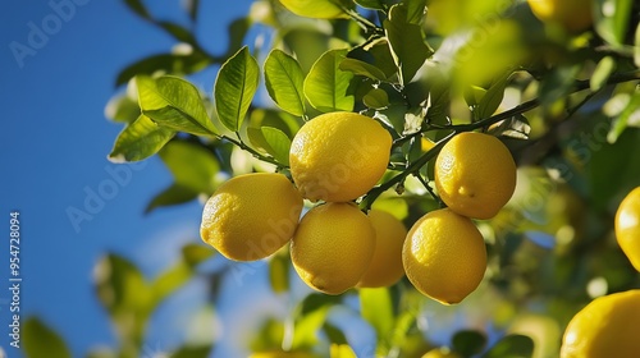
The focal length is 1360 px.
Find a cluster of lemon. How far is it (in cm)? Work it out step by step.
Pixel: (357, 233)
Endpoints: (204, 212), (498, 210)
Apparent span = sqrt((498 - 204)^2 + (212 - 210)^2) = 294 px
Physical span: about 19.6 cm
Distance from the camera = focal length * physical span / apparent span = 1360 * 19.6 / 294 = 90.7 cm
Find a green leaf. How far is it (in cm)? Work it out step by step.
Pixel: (164, 65)
Endpoints: (118, 74), (210, 59)
Apparent span = sqrt((210 - 118)^2 + (74 - 59)^2) = 93 px
Physical span: about 8.6 cm
Distance from the camera = focal length * physical span / apparent span = 1360 * 8.6 / 93 = 125.8 cm
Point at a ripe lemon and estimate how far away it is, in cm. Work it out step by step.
Pixel: (251, 216)
Endpoints: (202, 239), (298, 193)
Apparent span = sqrt((298 - 202)^2 + (239 - 193)^2) = 106 px
Physical span: about 7.2 cm
Distance from the camera = focal length * physical span / apparent span = 1360 * 7.2 / 106 = 92.4 cm
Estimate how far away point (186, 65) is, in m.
1.258
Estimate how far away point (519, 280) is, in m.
1.344
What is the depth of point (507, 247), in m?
1.291
